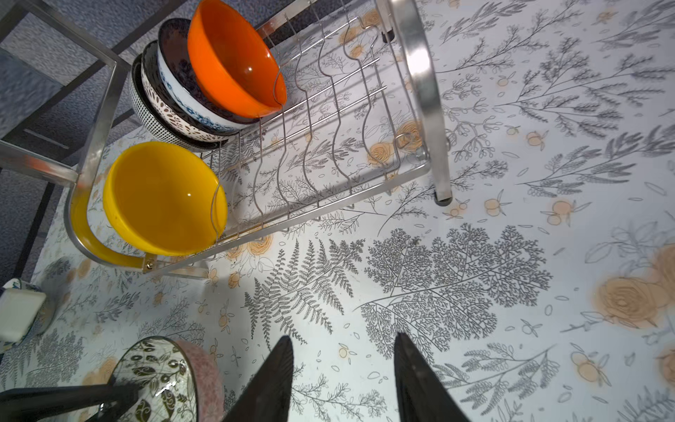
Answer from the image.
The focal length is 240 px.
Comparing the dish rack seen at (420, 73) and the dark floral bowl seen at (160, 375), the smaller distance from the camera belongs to the dish rack.
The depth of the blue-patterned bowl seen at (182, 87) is 22.7 centimeters.
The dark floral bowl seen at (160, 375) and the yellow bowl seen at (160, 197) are 16.2 centimeters apart.
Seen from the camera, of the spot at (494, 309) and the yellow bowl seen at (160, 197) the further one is the yellow bowl seen at (160, 197).
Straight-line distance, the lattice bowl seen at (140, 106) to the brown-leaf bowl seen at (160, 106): 2.5 centimeters.
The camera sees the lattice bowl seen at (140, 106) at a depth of 24.6 centimeters.
